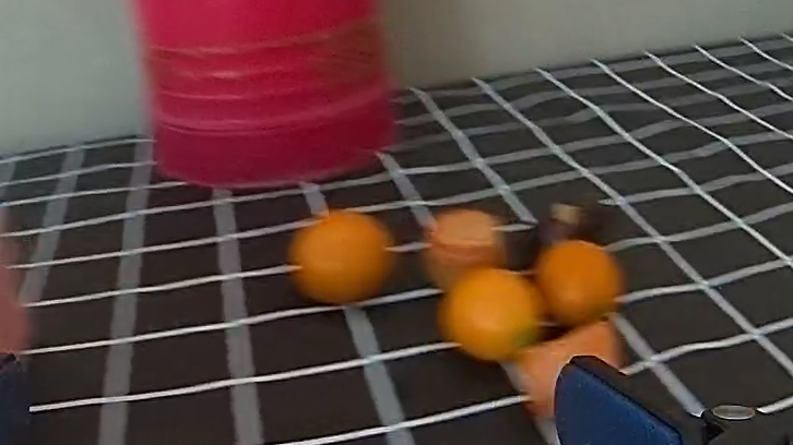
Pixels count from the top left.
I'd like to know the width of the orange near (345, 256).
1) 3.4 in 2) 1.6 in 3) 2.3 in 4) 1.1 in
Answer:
2)
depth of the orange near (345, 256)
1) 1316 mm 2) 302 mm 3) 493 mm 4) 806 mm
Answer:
2)
